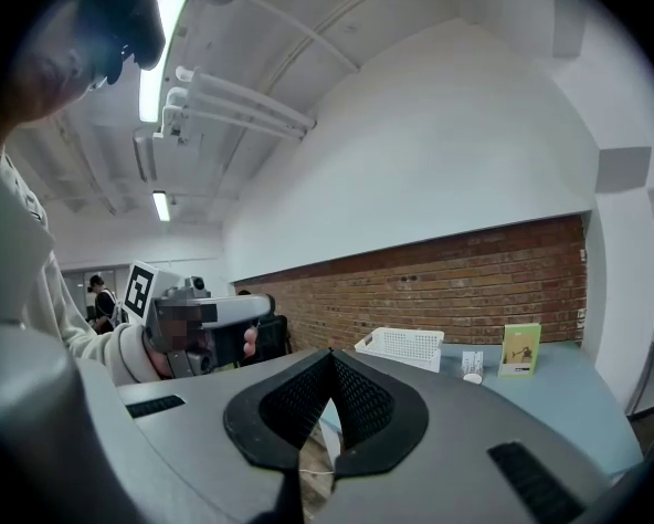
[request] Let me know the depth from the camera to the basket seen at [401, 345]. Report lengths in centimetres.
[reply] 77.1 cm.
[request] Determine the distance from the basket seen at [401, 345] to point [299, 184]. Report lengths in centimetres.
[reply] 162.1 cm.
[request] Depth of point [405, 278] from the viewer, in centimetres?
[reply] 106.3 cm.
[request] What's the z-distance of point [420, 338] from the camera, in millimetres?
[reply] 706 mm.
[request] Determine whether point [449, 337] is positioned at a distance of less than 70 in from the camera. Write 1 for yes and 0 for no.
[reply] 1
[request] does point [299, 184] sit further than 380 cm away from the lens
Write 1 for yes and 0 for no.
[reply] 0
